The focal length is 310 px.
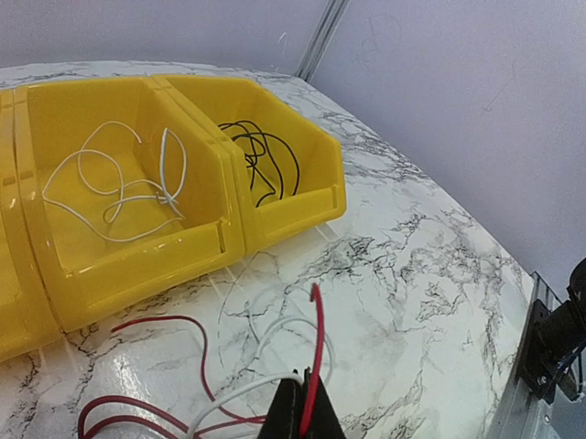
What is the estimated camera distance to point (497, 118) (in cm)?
47.3

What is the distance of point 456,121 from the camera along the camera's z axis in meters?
0.532

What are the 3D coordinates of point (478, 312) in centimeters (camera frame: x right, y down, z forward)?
(20.2, 9.7, 29.9)

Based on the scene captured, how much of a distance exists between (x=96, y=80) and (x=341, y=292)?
0.264 m

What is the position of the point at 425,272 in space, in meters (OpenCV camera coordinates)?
(0.137, 0.050, 0.313)

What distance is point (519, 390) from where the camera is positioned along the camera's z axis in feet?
0.762

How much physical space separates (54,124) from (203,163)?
0.142 metres

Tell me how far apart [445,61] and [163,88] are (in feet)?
1.802

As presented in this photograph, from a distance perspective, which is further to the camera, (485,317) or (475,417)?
(485,317)

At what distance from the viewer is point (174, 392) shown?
0.141 m

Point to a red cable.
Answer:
[320, 335]

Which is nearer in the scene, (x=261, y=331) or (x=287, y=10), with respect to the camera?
(x=261, y=331)

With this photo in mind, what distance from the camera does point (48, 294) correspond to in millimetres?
106

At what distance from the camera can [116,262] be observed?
0.135m

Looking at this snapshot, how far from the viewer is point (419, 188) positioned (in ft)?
1.576

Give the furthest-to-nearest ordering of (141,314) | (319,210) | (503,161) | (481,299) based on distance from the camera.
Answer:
(503,161) → (481,299) → (319,210) → (141,314)

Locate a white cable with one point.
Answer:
[265, 340]

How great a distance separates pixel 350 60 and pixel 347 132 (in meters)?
0.271

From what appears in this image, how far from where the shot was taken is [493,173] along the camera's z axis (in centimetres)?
50.1
